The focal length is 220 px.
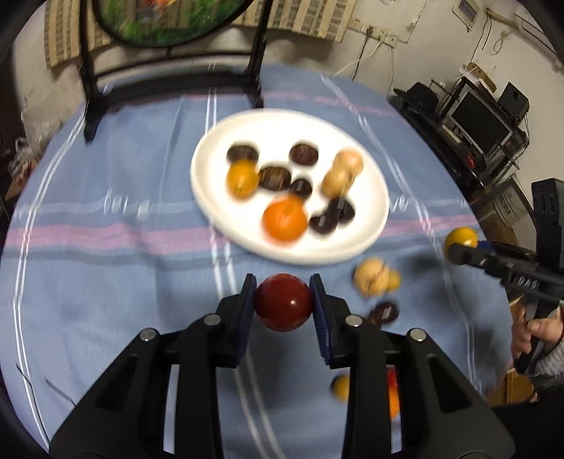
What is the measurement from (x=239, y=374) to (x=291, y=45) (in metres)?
1.189

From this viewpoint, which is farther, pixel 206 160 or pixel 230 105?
pixel 230 105

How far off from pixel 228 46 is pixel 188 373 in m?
1.125

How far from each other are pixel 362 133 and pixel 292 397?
17.29 inches

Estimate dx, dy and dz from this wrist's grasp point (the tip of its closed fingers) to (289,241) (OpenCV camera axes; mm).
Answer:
(8, -18, 79)

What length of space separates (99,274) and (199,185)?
149 mm

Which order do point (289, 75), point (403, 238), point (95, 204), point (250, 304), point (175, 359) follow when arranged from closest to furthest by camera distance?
point (175, 359) → point (250, 304) → point (95, 204) → point (403, 238) → point (289, 75)

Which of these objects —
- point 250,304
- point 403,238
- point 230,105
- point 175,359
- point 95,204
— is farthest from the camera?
point 230,105

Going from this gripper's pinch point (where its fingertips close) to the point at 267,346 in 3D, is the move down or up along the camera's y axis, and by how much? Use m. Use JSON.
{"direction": "down", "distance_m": 0.078}

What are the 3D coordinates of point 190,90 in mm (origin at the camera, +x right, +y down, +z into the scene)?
(-183, -267, 345)

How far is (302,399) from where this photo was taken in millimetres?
151

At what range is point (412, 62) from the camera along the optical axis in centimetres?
87.5

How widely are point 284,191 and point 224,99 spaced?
0.914ft

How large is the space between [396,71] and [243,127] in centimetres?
127.1

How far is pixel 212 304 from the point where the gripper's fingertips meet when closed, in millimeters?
96

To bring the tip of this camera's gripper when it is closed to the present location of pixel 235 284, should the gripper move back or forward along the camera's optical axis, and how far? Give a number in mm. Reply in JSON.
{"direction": "forward", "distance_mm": 72}

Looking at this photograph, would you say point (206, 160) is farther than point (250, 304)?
Yes

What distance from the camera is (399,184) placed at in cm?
33.2

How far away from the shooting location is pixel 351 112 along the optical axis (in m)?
0.422

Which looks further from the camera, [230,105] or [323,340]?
[230,105]

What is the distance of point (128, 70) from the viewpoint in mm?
245

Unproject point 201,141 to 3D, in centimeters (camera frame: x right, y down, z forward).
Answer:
(-10.2, -10.5, 24.8)

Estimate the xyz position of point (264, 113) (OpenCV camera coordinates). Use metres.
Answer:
(-0.027, -0.175, 0.311)

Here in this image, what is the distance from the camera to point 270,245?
200 millimetres

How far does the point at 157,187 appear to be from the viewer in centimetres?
23.7

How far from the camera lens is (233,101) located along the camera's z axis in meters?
0.383

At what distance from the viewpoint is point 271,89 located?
1.387 feet
